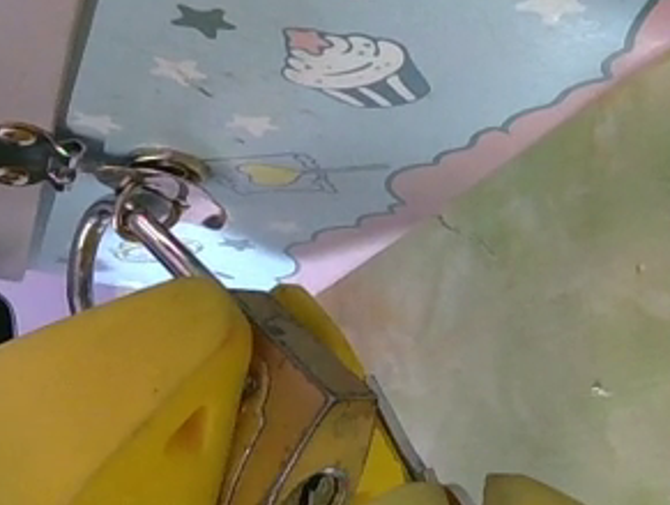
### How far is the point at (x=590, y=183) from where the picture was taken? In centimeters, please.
about 16.1cm

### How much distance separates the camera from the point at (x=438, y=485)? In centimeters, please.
about 9.1cm

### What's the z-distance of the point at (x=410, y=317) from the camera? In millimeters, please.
about 236mm

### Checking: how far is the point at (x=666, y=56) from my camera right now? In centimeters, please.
about 13.9cm

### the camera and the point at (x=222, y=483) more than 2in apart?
yep

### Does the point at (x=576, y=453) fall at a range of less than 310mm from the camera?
yep

